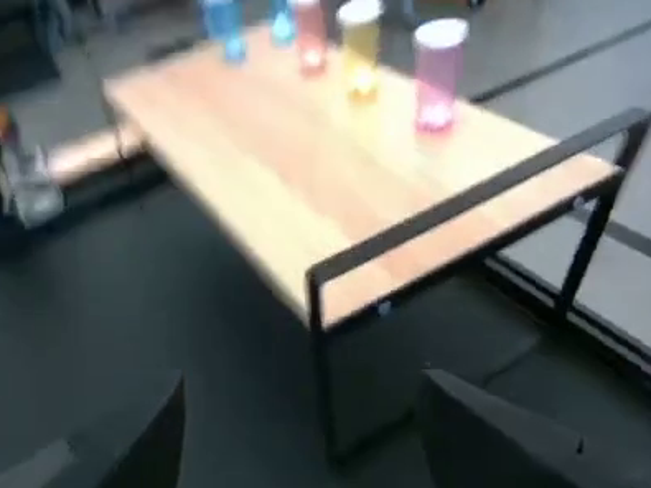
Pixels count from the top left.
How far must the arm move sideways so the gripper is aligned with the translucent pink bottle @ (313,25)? The arm's lateral step to align the jaws with the translucent pink bottle @ (313,25) is 4.3 cm right.
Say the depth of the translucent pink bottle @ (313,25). The distance from the camera to the translucent pink bottle @ (313,25) is 43.3 cm.
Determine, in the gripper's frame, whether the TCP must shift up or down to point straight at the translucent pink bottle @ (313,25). For pointing at the translucent pink bottle @ (313,25), the required vertical shift in the tool frame is up.
